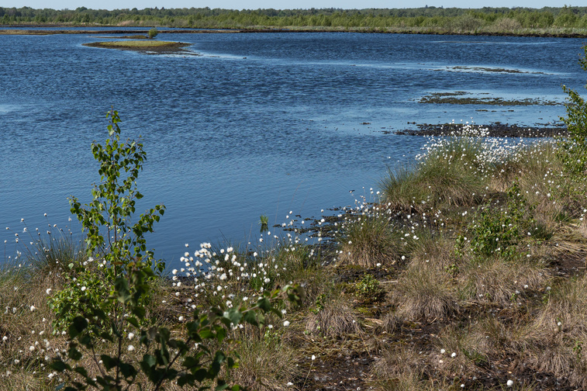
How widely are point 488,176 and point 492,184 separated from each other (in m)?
0.21

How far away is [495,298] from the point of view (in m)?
10.6

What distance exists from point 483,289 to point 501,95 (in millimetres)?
30386

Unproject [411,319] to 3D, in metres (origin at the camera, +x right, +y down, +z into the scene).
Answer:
(1.47, 1.55, 10.03)

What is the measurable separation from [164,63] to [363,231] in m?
46.0

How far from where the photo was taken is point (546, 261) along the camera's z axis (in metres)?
12.2

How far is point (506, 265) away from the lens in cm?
1117

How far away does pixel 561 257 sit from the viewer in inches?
499

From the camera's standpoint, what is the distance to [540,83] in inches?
1823

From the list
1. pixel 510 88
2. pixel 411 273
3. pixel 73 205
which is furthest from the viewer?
pixel 510 88

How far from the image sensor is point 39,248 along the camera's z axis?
1226 centimetres

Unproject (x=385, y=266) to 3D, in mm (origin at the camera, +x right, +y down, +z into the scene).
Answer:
(1397, 1095, 12367)

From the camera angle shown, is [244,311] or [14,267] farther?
[14,267]

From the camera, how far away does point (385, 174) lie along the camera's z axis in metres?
20.3

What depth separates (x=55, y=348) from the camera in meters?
8.49

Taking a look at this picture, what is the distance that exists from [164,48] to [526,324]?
67303mm

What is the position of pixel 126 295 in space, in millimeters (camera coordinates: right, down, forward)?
(-540, 322, 2570)

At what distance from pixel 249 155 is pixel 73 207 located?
51.7ft

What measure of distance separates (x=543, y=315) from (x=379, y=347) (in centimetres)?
193

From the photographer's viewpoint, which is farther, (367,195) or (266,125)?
(266,125)

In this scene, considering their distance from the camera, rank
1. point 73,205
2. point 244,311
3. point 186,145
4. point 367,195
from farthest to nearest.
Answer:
point 186,145 → point 367,195 → point 73,205 → point 244,311

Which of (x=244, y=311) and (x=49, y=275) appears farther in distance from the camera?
(x=49, y=275)

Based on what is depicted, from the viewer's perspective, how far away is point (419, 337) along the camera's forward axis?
31.0 feet
